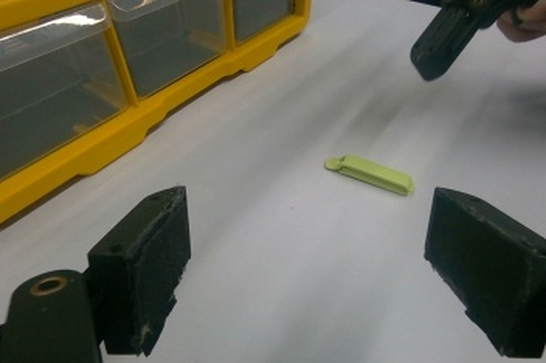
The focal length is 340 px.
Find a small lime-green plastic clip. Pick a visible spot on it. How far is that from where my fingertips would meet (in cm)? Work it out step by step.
Where the fingertips would meet: pixel (309, 205), depth: about 11.2 cm
Small lime-green plastic clip: pixel (351, 166), depth: about 25.2 cm
Forward = object depth - fingertip depth = 25.2 - 11.2 = 14.0 cm
Right of the fingertips: about 4.4 cm
Down from the fingertips: about -2.1 cm
Total distance = sqrt(forward^2 + right^2 + down^2) = sqrt(14.0^2 + 4.4^2 + (-2.1)^2) = 14.8 cm
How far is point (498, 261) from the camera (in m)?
0.072
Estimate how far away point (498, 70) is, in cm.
37.7
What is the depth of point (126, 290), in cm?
6.5
